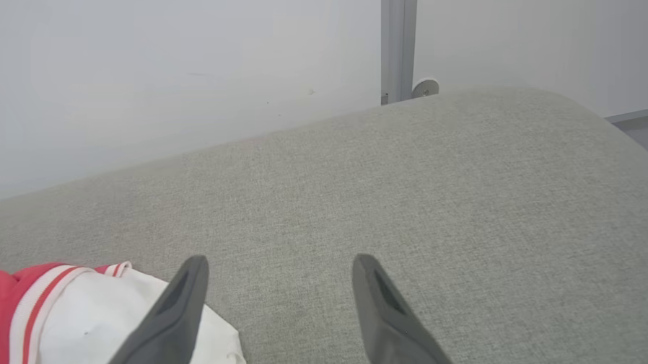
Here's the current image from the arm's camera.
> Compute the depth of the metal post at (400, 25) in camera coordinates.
0.56 metres
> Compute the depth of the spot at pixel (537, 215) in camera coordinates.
0.26 metres
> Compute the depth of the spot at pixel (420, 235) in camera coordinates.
0.25 metres
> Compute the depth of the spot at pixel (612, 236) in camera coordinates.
0.24 metres
